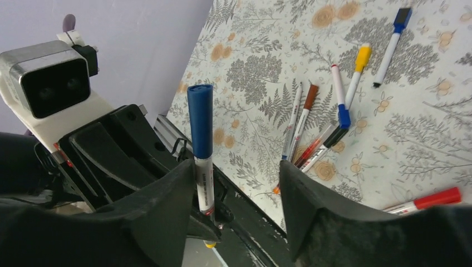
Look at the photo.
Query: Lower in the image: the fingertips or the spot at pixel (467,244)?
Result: The spot at pixel (467,244) is lower in the image.
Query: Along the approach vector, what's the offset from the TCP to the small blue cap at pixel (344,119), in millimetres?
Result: The small blue cap at pixel (344,119) is 140 mm ahead.
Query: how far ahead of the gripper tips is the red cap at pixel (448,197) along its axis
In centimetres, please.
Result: Approximately 2.6 cm.
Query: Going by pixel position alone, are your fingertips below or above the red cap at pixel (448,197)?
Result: In the picture, the fingertips are above the red cap at pixel (448,197).
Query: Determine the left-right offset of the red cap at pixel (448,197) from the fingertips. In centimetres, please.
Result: 21.4 cm to the right, approximately.
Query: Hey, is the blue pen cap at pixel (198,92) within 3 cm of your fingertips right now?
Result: no
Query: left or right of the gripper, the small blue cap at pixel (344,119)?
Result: My answer: right.
